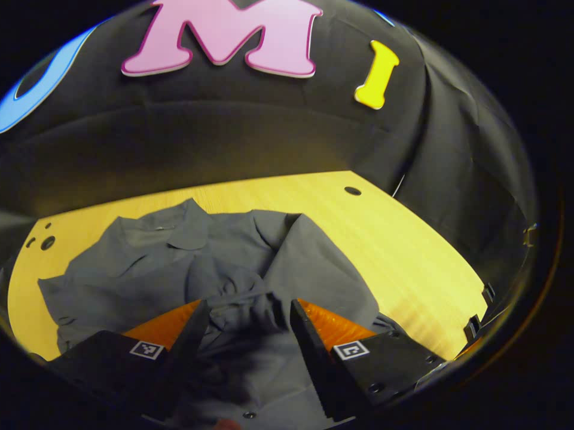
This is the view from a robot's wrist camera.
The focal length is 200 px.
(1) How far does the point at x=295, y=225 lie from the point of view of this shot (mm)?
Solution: 279
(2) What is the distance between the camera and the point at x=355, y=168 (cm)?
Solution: 65.5
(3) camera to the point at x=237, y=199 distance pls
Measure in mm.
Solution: 416
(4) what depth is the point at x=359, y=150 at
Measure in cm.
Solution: 57.7
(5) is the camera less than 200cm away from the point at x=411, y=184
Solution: yes
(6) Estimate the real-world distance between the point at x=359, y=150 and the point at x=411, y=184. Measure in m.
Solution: 0.300
